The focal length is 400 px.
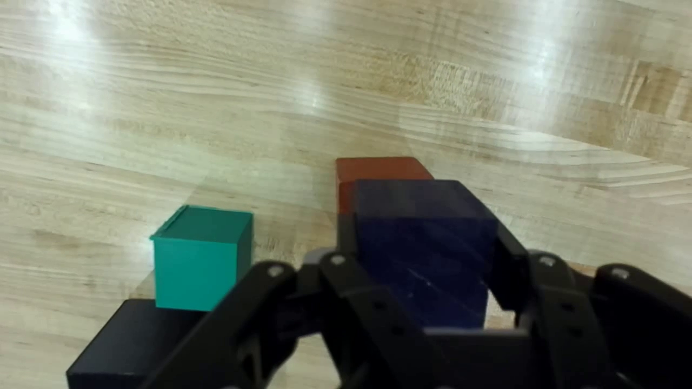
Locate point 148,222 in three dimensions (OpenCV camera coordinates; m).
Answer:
(-0.127, 0.017, 0.254)

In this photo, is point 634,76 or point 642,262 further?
point 642,262

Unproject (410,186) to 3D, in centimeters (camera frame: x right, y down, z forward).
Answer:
(2.7, -0.3, 16.9)

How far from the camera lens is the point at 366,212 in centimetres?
14.2

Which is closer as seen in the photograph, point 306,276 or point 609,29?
point 306,276

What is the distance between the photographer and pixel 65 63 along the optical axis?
223 mm

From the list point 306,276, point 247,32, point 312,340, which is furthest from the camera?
point 312,340

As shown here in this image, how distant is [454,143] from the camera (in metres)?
0.243

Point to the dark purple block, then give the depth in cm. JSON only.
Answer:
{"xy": [427, 260], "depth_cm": 14.1}

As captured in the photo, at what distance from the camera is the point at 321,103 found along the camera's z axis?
0.233 m

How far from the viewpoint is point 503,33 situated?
22.4 cm

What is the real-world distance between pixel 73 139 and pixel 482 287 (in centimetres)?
24.1

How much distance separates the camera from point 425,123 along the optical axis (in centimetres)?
23.9

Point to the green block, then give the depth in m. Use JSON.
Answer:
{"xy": [195, 271], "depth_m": 0.214}

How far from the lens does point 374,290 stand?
10.1cm

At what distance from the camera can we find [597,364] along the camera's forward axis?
2.94 inches

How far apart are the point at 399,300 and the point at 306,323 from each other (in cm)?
4.2

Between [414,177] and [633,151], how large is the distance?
147 millimetres

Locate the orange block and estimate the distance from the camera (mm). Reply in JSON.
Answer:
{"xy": [378, 169], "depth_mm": 224}

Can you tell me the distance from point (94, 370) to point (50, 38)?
0.181 metres
